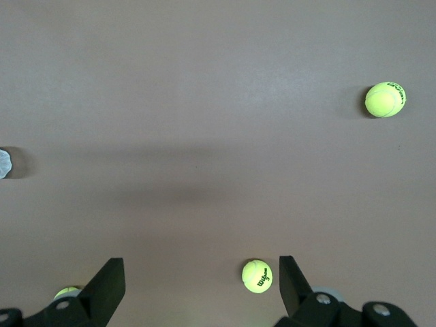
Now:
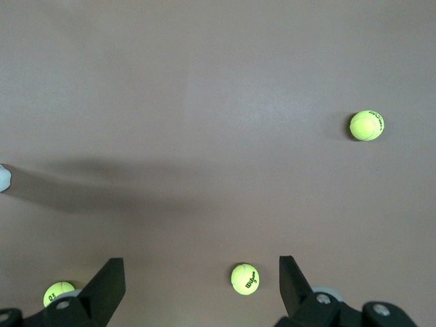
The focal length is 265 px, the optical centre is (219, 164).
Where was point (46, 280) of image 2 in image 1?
[53, 285]
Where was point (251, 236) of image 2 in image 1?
[260, 230]
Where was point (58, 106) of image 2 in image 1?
[43, 106]
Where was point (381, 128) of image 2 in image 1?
[403, 101]
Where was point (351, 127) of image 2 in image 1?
[366, 102]
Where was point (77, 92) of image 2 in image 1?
[61, 89]
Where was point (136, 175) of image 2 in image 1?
[133, 173]
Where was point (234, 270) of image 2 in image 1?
[244, 268]
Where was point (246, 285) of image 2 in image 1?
[258, 284]
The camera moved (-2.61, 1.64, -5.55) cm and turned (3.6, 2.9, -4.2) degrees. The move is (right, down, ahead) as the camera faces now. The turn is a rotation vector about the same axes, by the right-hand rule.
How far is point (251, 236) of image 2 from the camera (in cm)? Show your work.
Same point in image 1: (260, 230)
Lens distortion: small
Corrected for the turn = (260, 230) rotated by (-3.6, -2.9, 4.2) degrees = (241, 250)
Shift in y = 250 - 236 = 14 px
Pixels from centre = 250 - 164 = 86 px
Depth = (focal length * move down - pixels from centre * move ahead) / shift = (265 * 1.64 - 86 * (-5.55)) / 14 = (434.6 - (-477.3)) / 14 = 911.9 / 14 = 65.1 cm
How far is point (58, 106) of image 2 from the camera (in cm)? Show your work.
Same point in image 1: (43, 106)
Lens distortion: small
Corrected for the turn = (43, 106) rotated by (-3.6, -2.9, 4.2) degrees = (30, 108)
Shift in x = 30 - 58 = -28 px
Pixels from centre = 30 - 219 = -189 px
Depth = (focal length * move right - pixels from centre * move ahead) / shift = (265 * (-2.61) - (-189) * (-5.55)) / (-28) = (-691.65 - 1048.95) / (-28) = -1740.6 / (-28) = 62.2 cm
